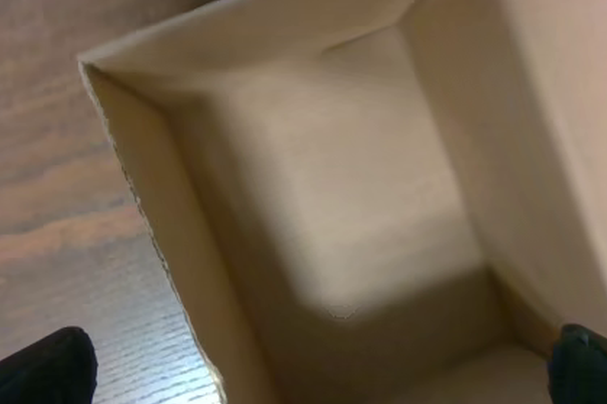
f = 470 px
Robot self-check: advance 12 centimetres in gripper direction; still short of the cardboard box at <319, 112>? yes
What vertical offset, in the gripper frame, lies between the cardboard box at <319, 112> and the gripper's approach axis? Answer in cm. up: 0.6 centimetres
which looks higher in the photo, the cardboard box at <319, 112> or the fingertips the cardboard box at <319, 112>
